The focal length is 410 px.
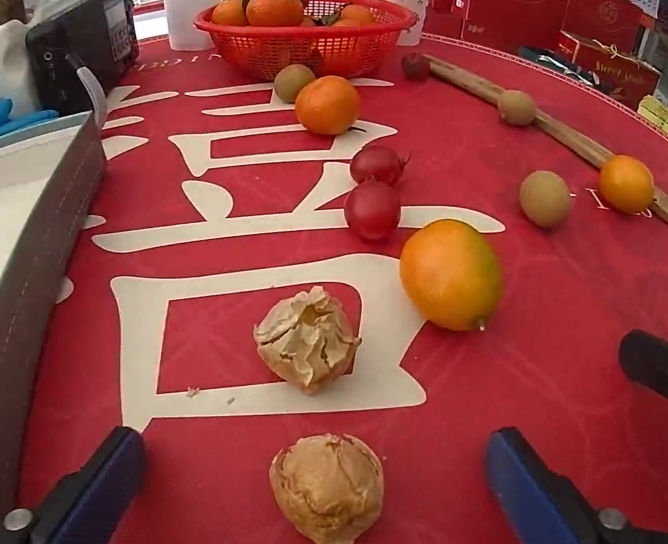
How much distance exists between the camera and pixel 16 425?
0.10m

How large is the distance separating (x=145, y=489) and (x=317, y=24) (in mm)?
327

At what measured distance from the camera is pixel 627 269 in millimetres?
169

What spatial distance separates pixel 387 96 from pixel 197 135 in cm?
13.2

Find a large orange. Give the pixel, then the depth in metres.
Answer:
(450,274), 0.121 metres

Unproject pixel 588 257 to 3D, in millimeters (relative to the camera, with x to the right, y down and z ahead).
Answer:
(124, -10, 171)

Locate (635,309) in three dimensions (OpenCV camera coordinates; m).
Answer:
(0.141, 0.013, 0.151)

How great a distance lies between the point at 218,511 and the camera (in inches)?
3.75

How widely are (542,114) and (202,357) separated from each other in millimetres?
279

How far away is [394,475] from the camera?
0.10m

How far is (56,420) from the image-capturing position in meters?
0.11

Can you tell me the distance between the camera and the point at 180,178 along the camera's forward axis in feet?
0.64

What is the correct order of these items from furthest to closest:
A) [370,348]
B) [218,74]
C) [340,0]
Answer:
1. [340,0]
2. [218,74]
3. [370,348]

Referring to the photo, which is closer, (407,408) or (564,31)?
(407,408)

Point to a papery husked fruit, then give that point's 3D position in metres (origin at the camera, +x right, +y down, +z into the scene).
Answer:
(327, 491), at (-0.001, 0.049, 0.082)

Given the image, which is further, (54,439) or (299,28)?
(299,28)

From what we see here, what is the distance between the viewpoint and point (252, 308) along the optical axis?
5.60 inches

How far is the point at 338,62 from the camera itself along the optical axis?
25.6 cm

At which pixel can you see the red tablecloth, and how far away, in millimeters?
(557,341), 138 millimeters

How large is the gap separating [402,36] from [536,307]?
32.5 centimetres
